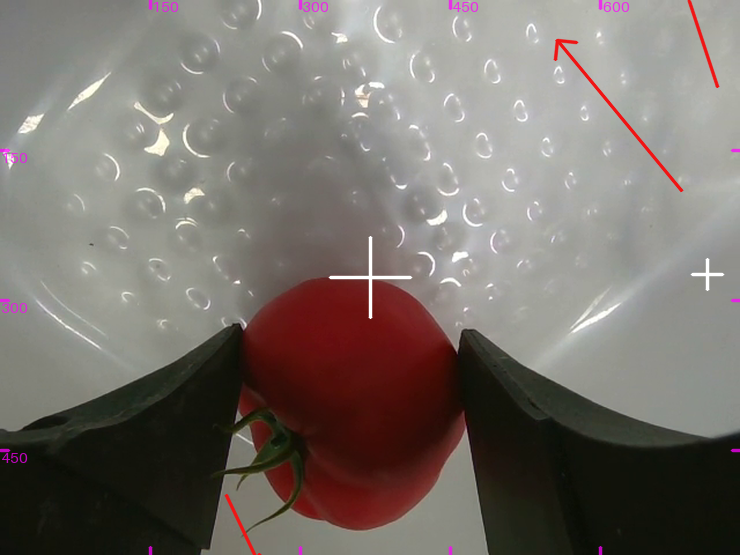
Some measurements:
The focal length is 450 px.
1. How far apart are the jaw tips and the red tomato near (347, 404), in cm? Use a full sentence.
The gap from the gripper tips to the red tomato near (347, 404) is around 3.2cm.
